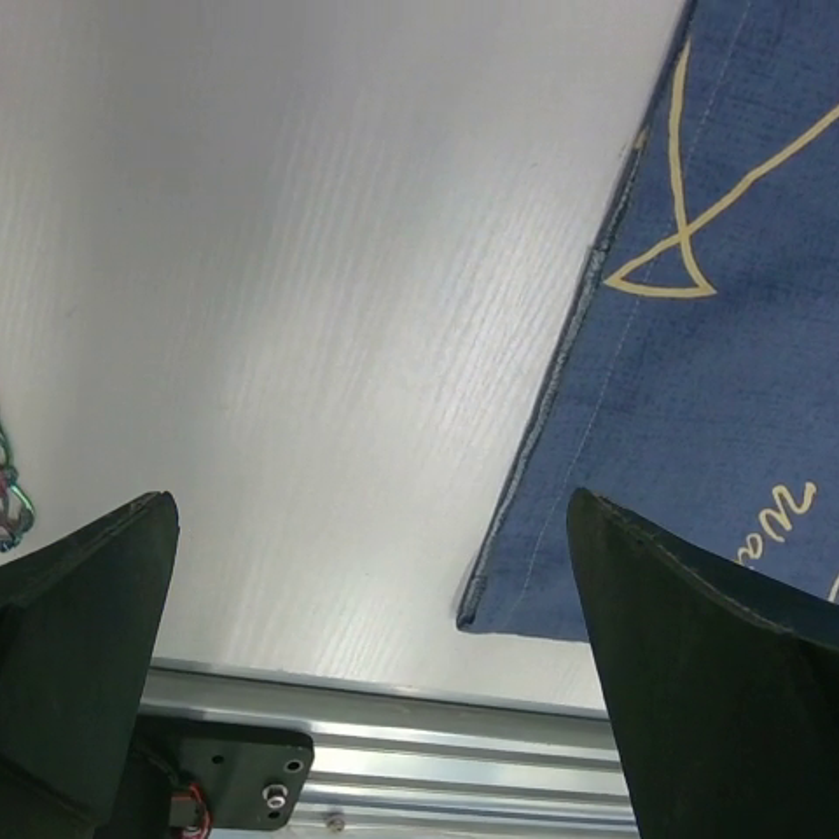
Which way is the blue cloth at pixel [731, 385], left or right of the gripper jaws? Tell me briefly. -> The blue cloth lies to the gripper's right.
How much more forward travel do the fingers need to be level with the blue cloth? A rough figure will do. Answer in a sentence. -> The approach depth from the fingertips to the blue cloth is about 5 inches.
